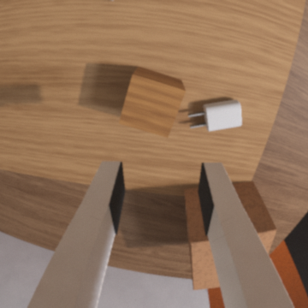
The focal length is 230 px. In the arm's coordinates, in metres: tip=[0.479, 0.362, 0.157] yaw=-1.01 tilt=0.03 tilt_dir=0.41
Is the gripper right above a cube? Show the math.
Cube: pixel (152, 101)
Spot straight below the gripper: (162, 116)
Gap right in the image ≈ -0.008 m
Gap up in the image ≈ 0.012 m
Image right, in the arm's axes = (cos(yaw), sin(yaw)) = (cos(-1.01), sin(-1.01)) = (0.532, -0.847)
Image up, in the arm's axes = (-sin(yaw), cos(yaw)) = (0.847, 0.532)
Move = gap right × image right + gap up × image up = -0.008 × (0.532, -0.847) + 0.012 × (0.847, 0.532) = (0.006, 0.013) m
Goal = tip + move = (0.479, 0.362) + (0.006, 0.013) = (0.485, 0.375) m
Length of the move = √(0.006² + 0.013²) = 0.014 m
Lined up (within 0.02 m)? 0.014 < 0.02, so yes
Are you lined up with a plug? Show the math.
Plug: pixel (220, 116)
Spot straight below the gripper: (162, 116)
Gap right in the image ≈ 0.057 m
Gap up in the image ≈ -0.009 m
Image right, in the arm's axes = (cos(yaw), sin(yaw)) = (cos(-1.01), sin(-1.01)) = (0.532, -0.847)
Image up, in the arm's axes = (-sin(yaw), cos(yaw)) = (0.847, 0.532)
Move = gap right × image right + gap up × image up = 0.057 × (0.532, -0.847) + (-0.009) × (0.847, 0.532) = (0.023, -0.053) m
Goal = tip + move = (0.479, 0.362) + (0.023, -0.053) = (0.502, 0.309) m
Length of the move = √(0.023² + (-0.053)²) = 0.058 m
Lined up (within 0.02 m)? 0.058 ≥ 0.02, so no
